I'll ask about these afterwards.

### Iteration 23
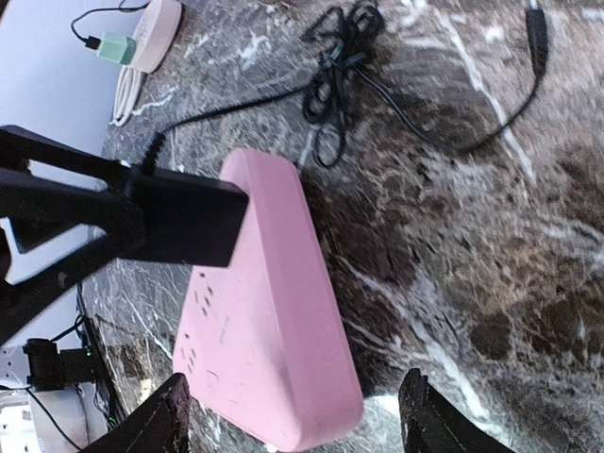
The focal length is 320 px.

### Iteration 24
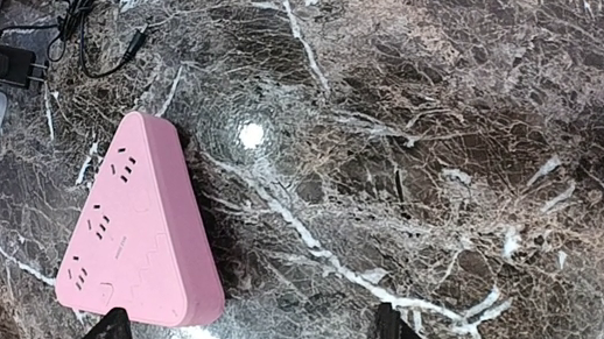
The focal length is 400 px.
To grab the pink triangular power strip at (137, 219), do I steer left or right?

Should be left.

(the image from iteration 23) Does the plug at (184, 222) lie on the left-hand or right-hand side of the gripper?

Left for the plug at (184, 222).

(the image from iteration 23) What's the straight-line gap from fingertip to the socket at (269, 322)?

Something like 26 millimetres.

